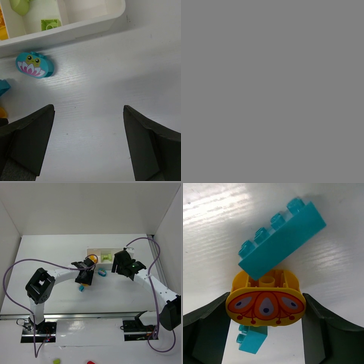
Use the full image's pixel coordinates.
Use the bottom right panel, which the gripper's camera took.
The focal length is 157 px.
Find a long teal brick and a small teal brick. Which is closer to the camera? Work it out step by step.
Long teal brick: pixel (282, 238), depth ≈ 10.4 cm
Small teal brick: pixel (251, 338), depth ≈ 15.2 cm
Depths: 10.4 < 15.2
Closer: long teal brick
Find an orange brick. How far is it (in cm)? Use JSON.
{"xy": [265, 302], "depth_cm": 11.8}
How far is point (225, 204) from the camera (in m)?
0.12
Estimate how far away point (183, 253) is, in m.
0.14
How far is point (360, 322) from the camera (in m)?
0.19
